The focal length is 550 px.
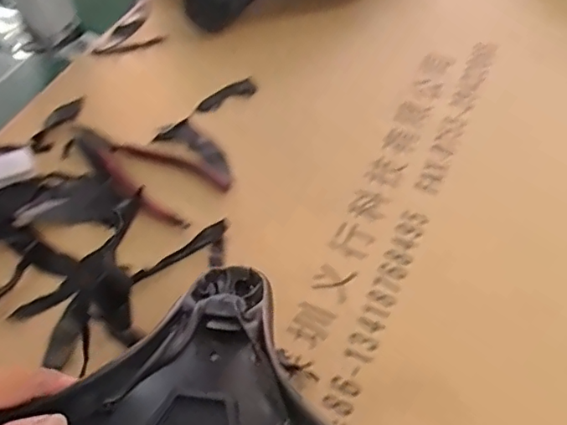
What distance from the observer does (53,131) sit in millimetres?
497

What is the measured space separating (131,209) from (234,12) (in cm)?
25.6

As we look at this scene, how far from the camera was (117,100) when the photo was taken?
540mm

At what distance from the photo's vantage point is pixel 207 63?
0.58 m

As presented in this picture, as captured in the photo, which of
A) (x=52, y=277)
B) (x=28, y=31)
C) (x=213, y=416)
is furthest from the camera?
(x=28, y=31)

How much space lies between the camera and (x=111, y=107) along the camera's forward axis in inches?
21.08

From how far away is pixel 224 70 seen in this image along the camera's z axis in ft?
1.89

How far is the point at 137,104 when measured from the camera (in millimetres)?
544

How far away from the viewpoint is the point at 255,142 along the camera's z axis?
1.696 ft

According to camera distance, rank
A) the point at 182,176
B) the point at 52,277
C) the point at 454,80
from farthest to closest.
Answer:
1. the point at 454,80
2. the point at 182,176
3. the point at 52,277

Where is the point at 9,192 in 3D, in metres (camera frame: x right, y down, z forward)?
(-0.218, -0.016, 0.440)

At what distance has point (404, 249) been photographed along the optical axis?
413 mm

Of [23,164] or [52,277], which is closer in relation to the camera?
[52,277]

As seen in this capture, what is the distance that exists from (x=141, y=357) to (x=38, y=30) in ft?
1.40

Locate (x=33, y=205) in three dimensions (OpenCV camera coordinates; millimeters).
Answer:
(-202, -6, 444)

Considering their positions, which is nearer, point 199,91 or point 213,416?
point 213,416

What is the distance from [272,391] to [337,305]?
4.52 inches

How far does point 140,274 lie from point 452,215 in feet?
0.80

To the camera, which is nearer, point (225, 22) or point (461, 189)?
point (461, 189)

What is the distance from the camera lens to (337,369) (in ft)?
1.18

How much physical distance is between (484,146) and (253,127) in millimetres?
209

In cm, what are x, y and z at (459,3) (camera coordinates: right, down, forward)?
(22.9, -27.1, 71.2)

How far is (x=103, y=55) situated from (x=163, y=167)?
0.586 ft
